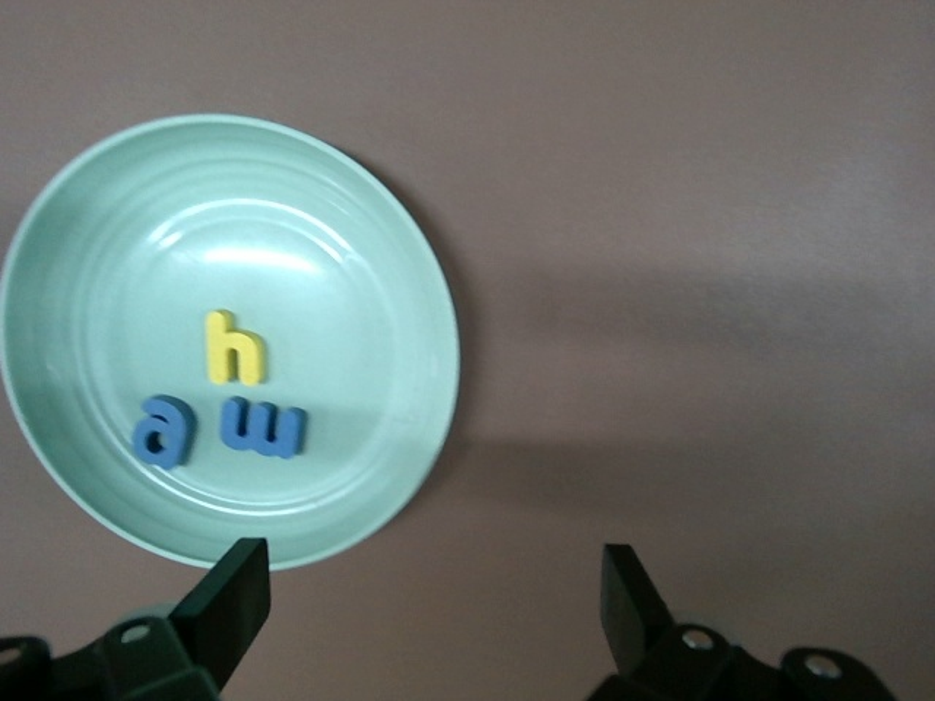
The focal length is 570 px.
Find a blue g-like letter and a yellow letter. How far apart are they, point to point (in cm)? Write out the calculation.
Blue g-like letter: at (164, 434), depth ≈ 26.6 cm
Yellow letter: at (235, 351), depth ≈ 26.1 cm
Difference in the image plane ≈ 5.4 cm
Depth difference = 26.6 - 26.1 = 0.5 cm
Straight-line distance = √(difference in the image plane² + depth difference²) = √(5.4² + 0.5²) = 5.4 cm
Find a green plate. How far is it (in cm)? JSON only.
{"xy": [190, 218], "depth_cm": 25.2}
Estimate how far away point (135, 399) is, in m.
0.27
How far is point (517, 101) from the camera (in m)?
0.25
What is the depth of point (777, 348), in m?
0.26
